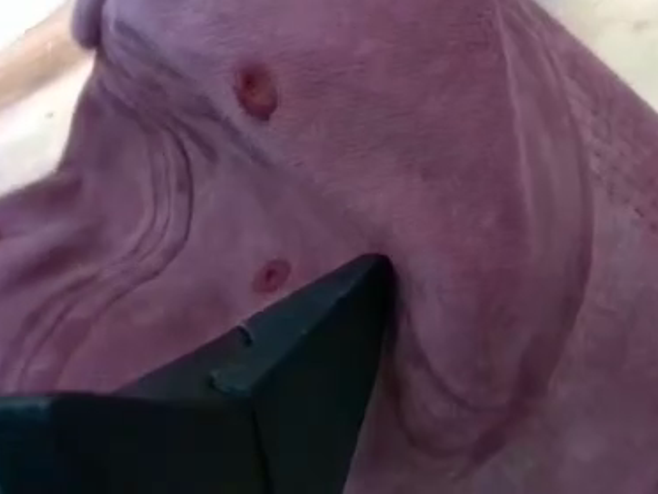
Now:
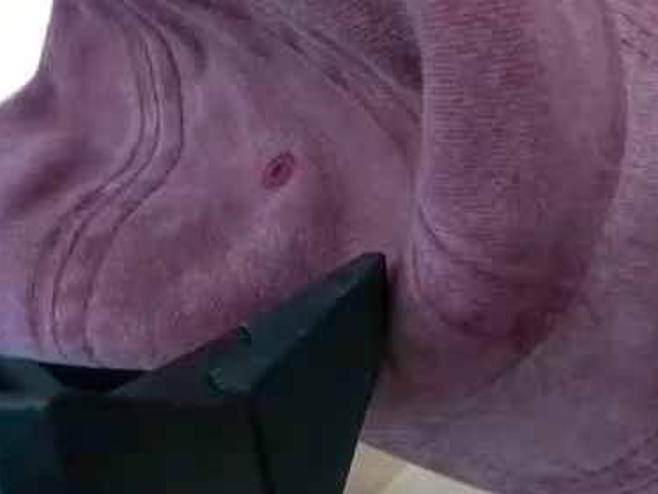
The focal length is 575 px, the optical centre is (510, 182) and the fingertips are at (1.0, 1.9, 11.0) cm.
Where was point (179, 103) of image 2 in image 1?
[190, 200]
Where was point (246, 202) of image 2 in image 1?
[234, 303]
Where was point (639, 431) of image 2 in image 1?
out of view
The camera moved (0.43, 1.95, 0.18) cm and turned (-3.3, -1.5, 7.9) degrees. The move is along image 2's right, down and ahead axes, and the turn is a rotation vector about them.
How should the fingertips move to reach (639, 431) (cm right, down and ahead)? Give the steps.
Match in image 1: out of view, so can't triangulate
Depth by eye ~ 12.1 cm
Right of the camera = (x - centre x) * depth / focal length = (639 - 510) * 12.1 / 575 = 2.7 cm
Down from the camera = (y - centre y) * depth / focal length = (431 - 182) * 12.1 / 575 = 5.2 cm
Offset = (right, down, depth) - fingertips = (2.7, 5.2, 12.1) - (1.0, 1.9, 11.0) = (1.7, 3.3, 1.1) cm
Between the fingers? no
